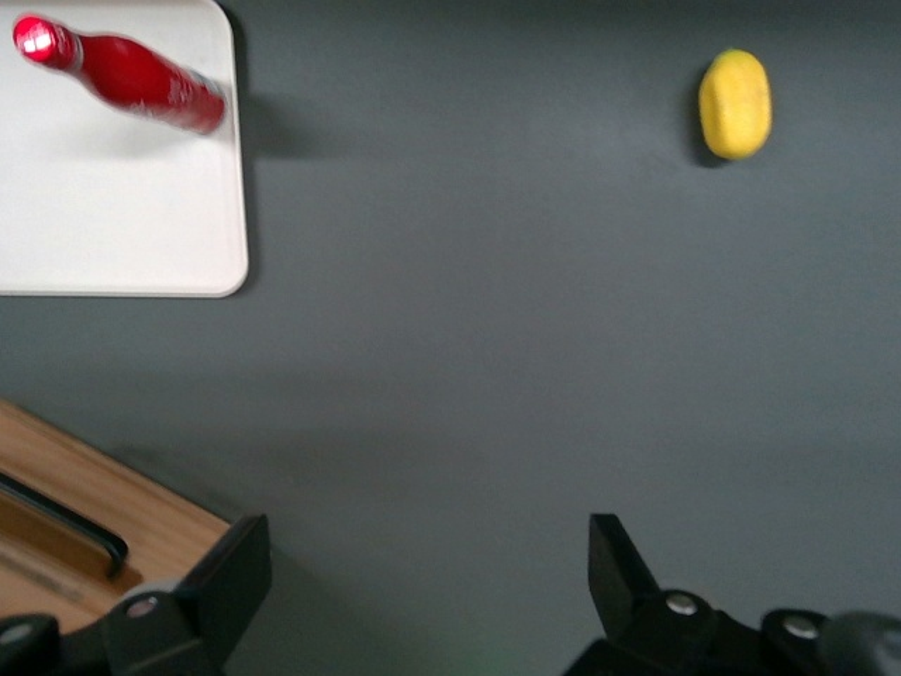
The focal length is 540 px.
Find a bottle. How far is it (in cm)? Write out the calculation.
Location: (127, 73)
Opposite edges: (103, 101), (134, 41)
Apparent size = √((134 − 103)² + (101 − 41)²) = 68 px
Real size ≈ 4.8 cm
Depth = focal length × real size ÷ apparent size = 540 × 4.8 ÷ 68 = 38.1 cm
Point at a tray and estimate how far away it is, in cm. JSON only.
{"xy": [123, 204], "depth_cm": 51.0}
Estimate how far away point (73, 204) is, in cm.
51.1
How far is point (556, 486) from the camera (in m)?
0.558
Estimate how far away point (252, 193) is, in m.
0.506
